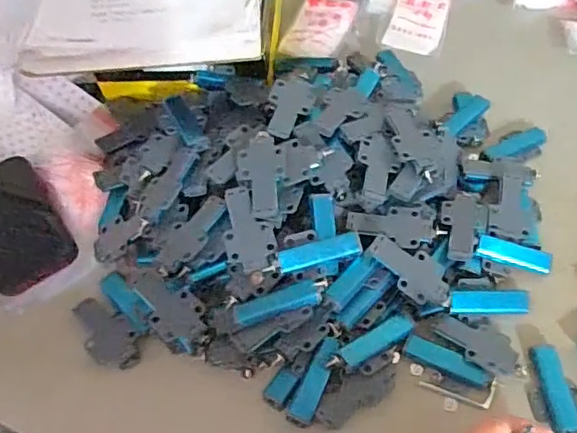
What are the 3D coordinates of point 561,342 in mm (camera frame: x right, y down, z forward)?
(242, 111, 458)

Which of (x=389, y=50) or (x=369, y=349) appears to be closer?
(x=369, y=349)

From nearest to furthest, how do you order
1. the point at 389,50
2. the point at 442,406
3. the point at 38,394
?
1. the point at 442,406
2. the point at 38,394
3. the point at 389,50

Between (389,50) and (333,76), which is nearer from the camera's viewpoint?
(333,76)

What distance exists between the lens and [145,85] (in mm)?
656

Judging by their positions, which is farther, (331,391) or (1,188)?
(1,188)

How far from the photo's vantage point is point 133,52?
53.2 cm

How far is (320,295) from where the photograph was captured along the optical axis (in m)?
0.462

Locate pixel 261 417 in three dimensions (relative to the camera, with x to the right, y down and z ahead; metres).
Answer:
(-0.023, 0.172, 0.459)

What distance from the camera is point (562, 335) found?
0.462 meters

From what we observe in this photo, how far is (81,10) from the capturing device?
1.855 ft

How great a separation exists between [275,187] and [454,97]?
273mm

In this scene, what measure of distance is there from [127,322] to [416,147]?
31.0 centimetres

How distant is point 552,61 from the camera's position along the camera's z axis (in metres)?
0.675

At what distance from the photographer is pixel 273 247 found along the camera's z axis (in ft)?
1.566

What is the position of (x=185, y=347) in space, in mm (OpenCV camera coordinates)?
(-89, 114, 474)

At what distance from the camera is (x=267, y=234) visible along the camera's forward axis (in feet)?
1.576

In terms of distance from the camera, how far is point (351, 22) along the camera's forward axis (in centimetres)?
73.4

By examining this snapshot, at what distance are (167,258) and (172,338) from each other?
0.070 meters

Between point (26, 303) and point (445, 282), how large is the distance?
15.39 inches

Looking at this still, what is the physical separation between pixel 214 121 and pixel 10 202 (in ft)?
0.744

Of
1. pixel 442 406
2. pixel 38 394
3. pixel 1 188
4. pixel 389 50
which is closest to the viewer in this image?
pixel 442 406

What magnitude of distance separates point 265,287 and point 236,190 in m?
0.090
